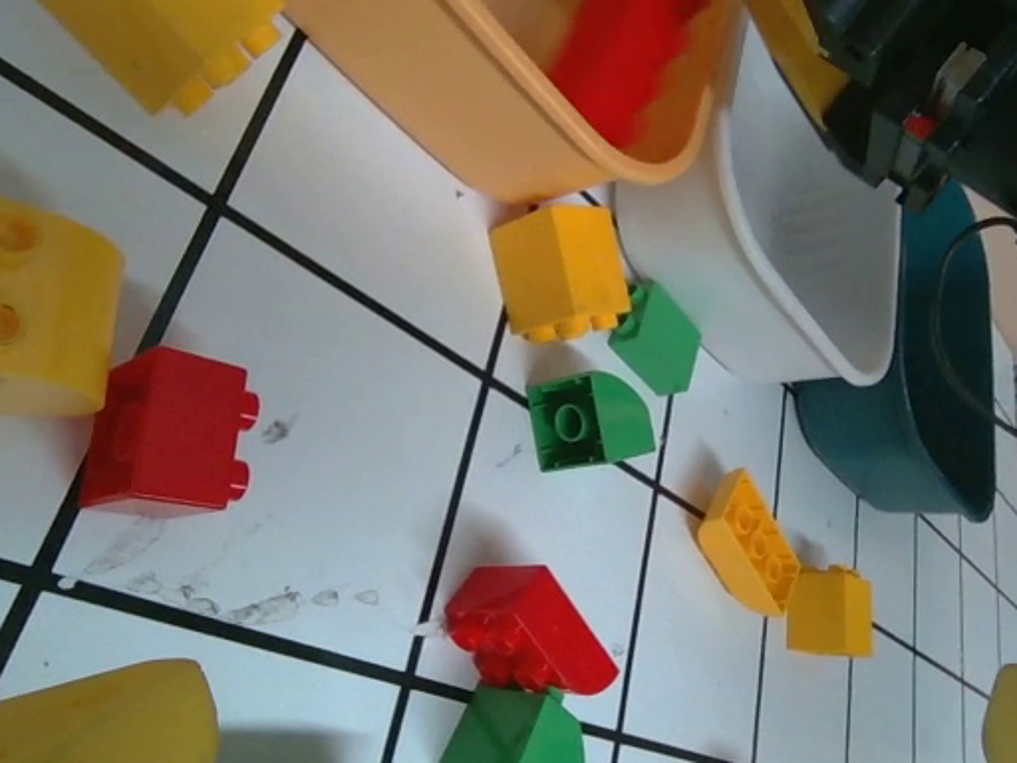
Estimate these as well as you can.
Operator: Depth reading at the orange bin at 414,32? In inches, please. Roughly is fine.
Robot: about 8 inches
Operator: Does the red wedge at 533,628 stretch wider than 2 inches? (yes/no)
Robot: no
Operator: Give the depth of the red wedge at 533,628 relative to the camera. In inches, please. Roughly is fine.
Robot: about 9 inches
